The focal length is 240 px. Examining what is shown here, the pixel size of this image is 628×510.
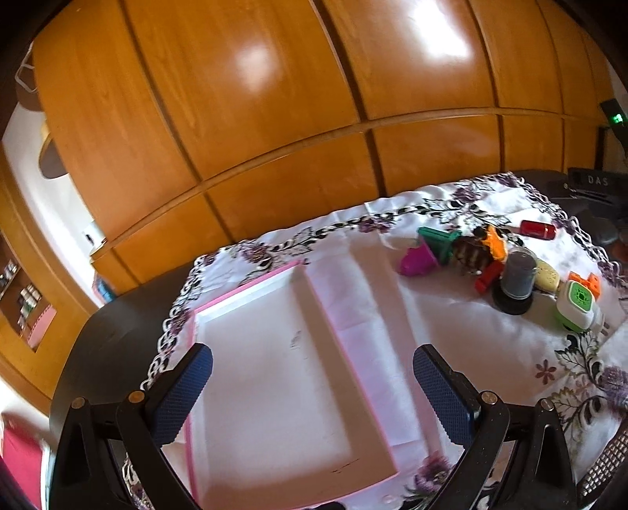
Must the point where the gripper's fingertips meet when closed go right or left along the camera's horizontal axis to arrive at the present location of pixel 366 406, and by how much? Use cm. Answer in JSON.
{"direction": "right", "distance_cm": 5.0}

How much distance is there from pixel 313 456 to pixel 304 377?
0.088 m

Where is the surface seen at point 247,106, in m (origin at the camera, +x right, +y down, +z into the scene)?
(-0.129, -0.335, 0.385)

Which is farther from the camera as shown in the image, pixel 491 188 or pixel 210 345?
pixel 491 188

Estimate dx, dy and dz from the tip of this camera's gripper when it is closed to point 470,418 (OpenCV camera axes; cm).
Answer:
(5.1, 1.2, -7.5)

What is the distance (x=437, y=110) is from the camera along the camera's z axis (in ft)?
1.293

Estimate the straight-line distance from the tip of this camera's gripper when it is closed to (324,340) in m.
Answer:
0.144

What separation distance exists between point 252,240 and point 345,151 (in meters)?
0.282

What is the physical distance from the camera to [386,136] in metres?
0.441

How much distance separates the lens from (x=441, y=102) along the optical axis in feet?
1.252

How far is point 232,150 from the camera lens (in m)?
0.443

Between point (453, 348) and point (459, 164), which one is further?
point (459, 164)

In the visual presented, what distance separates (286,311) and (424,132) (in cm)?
48.0

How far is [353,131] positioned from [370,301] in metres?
0.360

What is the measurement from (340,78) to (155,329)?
0.627 m

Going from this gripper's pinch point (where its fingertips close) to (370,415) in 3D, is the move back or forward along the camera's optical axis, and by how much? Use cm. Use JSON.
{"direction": "forward", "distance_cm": 5.7}

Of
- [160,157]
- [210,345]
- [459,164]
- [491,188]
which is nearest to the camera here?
[210,345]

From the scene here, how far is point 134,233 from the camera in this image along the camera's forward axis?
0.532 m

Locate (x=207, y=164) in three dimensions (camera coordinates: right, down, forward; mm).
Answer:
(-229, -240, 455)

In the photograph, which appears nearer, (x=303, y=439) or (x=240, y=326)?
(x=303, y=439)

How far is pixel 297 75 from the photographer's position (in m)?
0.352

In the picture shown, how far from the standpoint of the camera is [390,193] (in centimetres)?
52.9

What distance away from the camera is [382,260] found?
343 mm

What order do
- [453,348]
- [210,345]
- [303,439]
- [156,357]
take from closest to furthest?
[303,439], [453,348], [210,345], [156,357]

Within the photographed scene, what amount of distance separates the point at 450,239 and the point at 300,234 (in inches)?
11.08

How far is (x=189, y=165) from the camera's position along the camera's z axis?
0.449m

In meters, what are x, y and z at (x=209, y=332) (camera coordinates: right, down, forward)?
(-0.156, 0.089, 0.338)
